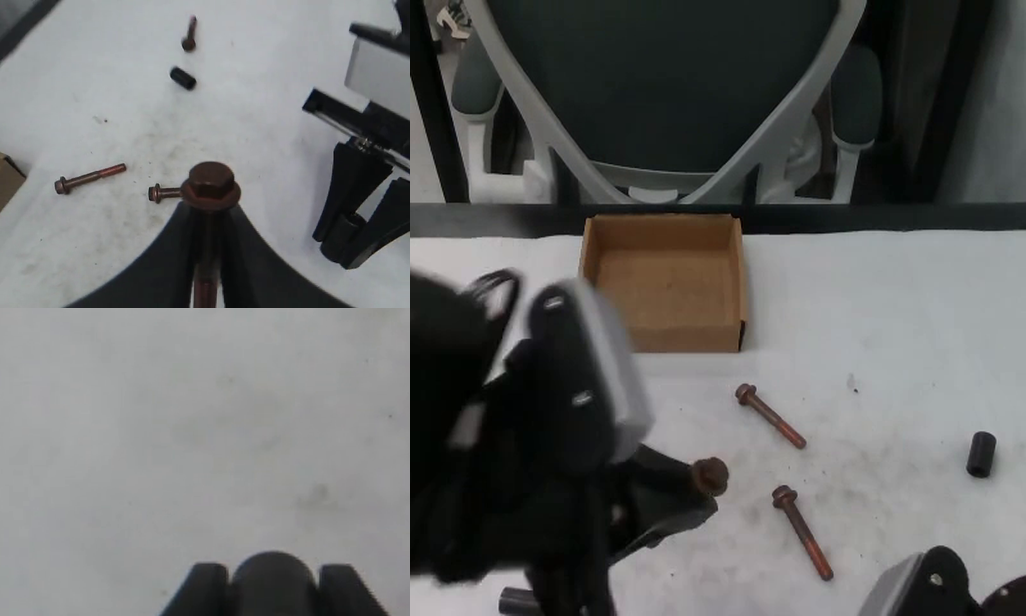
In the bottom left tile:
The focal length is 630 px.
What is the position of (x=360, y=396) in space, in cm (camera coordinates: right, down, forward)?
(5.0, -2.1, 19.6)

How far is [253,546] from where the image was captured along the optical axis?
18.5 centimetres

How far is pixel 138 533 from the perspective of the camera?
0.645 ft

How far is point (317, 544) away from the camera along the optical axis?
180 millimetres

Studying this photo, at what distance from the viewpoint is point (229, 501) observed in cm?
19.3

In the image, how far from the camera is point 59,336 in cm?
23.8

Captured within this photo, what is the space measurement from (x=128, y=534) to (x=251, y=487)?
40 millimetres

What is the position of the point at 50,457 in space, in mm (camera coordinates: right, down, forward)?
(-51, -2, 217)

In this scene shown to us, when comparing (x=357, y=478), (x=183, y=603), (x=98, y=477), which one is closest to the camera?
(x=183, y=603)

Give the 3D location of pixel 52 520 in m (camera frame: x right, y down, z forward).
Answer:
(-0.048, 0.018, 0.206)

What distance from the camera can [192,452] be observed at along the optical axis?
0.203 m

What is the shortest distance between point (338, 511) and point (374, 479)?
0.015 metres

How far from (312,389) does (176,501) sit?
0.057 meters

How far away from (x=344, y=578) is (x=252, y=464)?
91 millimetres

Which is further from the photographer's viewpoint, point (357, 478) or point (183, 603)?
point (357, 478)

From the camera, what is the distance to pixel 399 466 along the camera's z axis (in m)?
0.183

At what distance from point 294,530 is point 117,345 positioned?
9.7 centimetres

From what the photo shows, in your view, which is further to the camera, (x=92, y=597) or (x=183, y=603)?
(x=92, y=597)

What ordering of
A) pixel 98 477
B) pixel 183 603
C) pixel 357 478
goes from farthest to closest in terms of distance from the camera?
pixel 98 477
pixel 357 478
pixel 183 603

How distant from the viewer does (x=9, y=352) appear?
241 millimetres

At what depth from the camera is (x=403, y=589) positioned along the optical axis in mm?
168

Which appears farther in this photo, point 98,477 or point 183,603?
point 98,477
